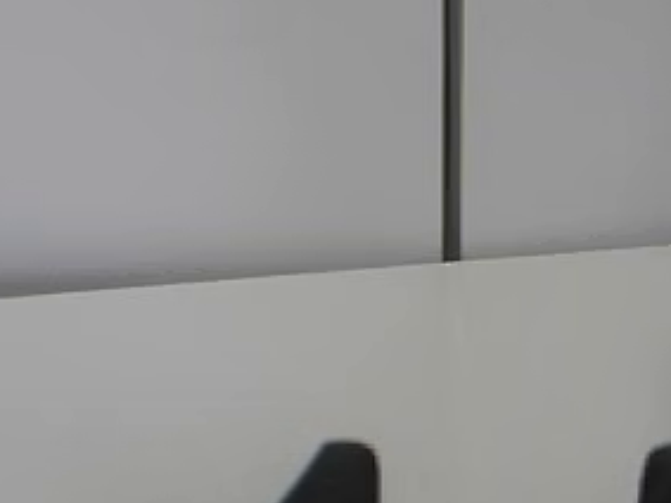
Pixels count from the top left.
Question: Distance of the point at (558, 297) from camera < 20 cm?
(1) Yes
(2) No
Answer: 2

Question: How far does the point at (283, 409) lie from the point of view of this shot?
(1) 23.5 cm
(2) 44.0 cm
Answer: 2

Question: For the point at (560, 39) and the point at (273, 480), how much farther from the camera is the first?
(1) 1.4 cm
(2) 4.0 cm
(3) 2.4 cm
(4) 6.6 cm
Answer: 4

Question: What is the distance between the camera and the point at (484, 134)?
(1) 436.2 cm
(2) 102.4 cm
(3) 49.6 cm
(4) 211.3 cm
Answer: 3

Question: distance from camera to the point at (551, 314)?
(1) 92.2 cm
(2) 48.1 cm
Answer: 2

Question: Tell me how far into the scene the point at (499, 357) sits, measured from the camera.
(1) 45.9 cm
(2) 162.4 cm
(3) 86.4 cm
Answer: 1

